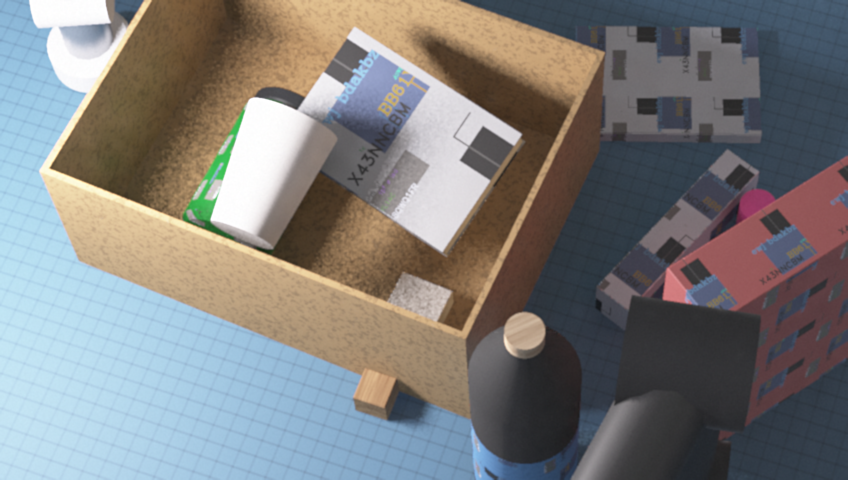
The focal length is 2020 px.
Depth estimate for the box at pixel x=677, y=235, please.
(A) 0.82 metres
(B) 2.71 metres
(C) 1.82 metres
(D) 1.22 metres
C
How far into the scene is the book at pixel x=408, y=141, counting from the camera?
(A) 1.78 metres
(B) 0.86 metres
A
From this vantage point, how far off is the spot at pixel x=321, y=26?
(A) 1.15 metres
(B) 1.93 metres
B
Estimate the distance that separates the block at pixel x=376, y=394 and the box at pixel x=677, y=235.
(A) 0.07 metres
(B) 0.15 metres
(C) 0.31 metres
C
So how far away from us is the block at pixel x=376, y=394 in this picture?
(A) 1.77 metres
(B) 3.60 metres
A
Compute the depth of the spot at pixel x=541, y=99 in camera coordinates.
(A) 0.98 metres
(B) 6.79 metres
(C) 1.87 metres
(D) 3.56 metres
C
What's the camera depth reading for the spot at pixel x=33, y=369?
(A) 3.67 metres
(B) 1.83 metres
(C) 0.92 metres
B
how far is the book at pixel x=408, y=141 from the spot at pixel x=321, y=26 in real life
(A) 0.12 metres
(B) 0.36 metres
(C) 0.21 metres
C
